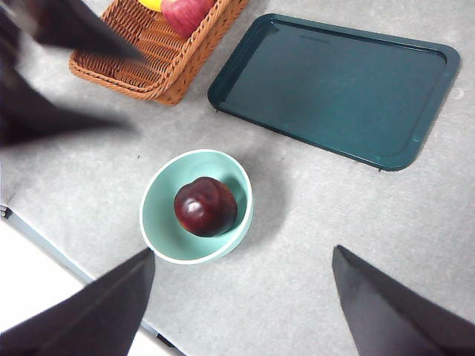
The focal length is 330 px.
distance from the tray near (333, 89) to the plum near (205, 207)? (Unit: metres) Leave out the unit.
0.213

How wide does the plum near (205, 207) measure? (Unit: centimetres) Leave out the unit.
6.0

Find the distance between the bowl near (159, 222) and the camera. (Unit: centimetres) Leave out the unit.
33.9

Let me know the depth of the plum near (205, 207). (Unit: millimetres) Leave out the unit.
306

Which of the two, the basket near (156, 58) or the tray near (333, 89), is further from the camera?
basket

